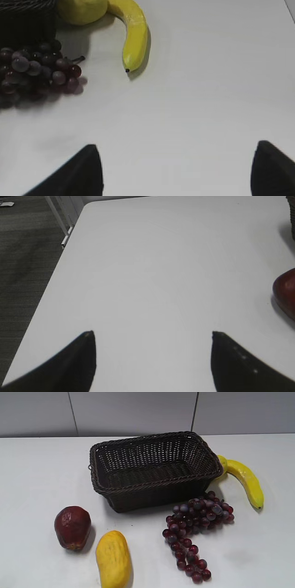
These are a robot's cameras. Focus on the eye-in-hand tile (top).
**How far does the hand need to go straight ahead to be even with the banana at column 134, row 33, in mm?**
374

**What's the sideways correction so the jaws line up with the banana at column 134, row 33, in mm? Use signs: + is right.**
-63

